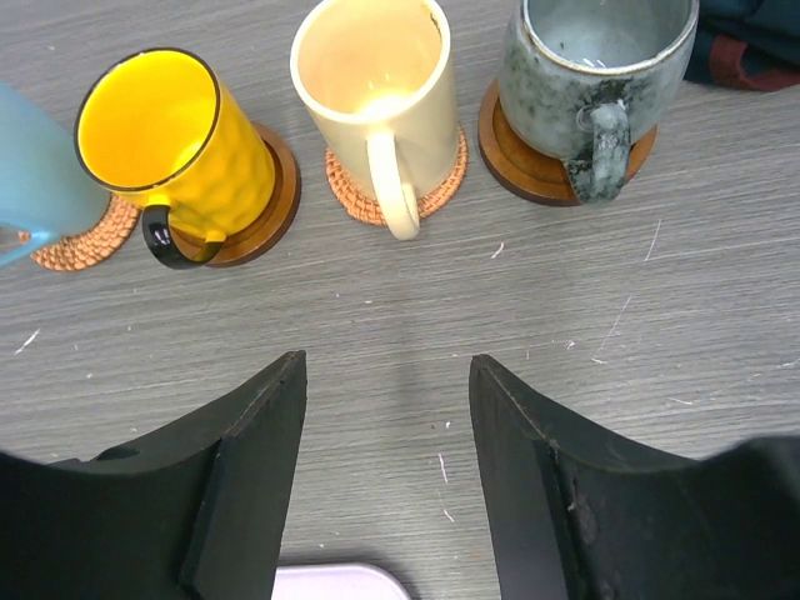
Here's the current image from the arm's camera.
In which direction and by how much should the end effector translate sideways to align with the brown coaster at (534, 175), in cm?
9.0cm to the right
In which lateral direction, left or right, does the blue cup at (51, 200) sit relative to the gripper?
Left
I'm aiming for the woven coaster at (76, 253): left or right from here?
Left
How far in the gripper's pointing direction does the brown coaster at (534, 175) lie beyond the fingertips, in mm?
176mm
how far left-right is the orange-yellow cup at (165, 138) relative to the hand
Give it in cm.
14.5cm to the left
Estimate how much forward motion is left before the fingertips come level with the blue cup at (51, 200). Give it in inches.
6.6in
